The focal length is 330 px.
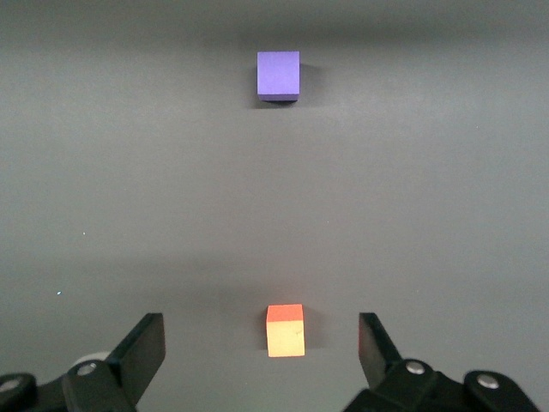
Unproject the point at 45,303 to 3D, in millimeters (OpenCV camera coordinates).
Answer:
(-424, 176, 603)

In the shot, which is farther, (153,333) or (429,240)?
(429,240)

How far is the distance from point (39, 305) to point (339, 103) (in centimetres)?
64.4

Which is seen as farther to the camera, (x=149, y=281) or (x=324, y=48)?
(x=149, y=281)

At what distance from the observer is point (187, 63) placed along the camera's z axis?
1.758 ft

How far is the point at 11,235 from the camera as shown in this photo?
587 mm

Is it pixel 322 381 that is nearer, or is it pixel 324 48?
pixel 324 48

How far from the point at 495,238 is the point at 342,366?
0.347m

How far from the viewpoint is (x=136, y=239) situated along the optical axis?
580 mm

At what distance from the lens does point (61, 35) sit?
536 mm

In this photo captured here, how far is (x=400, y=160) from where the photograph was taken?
546mm

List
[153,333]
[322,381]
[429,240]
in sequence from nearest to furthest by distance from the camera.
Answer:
1. [153,333]
2. [429,240]
3. [322,381]

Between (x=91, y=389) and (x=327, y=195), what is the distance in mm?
486

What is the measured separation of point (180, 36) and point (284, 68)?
0.188 m

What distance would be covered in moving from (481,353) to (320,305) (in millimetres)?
302

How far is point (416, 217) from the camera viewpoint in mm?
558

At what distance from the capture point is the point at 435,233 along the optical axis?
0.561 metres

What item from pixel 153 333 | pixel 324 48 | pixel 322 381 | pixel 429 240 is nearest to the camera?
pixel 153 333

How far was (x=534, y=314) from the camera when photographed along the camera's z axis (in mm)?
575

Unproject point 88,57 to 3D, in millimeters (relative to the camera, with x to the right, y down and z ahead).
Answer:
(-308, -247, 539)

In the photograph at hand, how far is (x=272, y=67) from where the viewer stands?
0.480m

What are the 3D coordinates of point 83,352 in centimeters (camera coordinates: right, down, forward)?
(-36.1, 27.1, 61.4)

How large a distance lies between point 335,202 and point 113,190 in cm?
38.1
